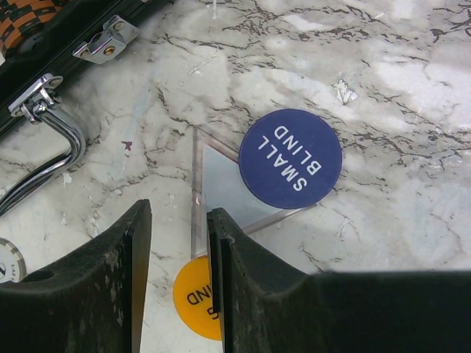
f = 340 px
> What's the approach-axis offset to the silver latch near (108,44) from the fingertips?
6.3 cm
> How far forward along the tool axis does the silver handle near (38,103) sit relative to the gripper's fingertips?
5.4 cm
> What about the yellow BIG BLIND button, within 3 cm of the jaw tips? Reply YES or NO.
NO
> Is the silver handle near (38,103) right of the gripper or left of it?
Left
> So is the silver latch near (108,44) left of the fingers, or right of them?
Left
